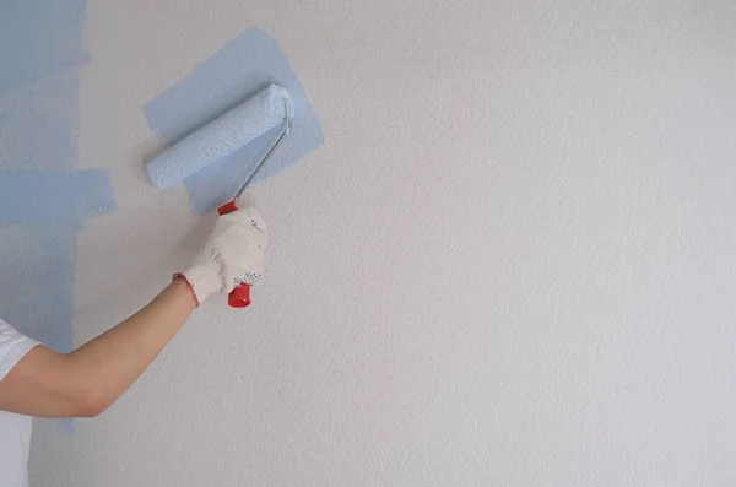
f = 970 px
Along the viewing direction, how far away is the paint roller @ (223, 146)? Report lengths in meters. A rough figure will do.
The camera is 1.45 m from the paint roller @ (223, 146).
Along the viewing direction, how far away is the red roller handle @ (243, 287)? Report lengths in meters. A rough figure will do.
The camera is 1.46 m from the red roller handle @ (243, 287).
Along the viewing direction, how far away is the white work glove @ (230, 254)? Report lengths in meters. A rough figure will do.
The camera is 1.41 m from the white work glove @ (230, 254).
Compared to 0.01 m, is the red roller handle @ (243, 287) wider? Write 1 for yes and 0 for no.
1
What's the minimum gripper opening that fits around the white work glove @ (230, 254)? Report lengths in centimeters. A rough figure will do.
9 cm, roughly.
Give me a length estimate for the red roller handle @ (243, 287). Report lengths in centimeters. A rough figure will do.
I'd guess 16 cm.
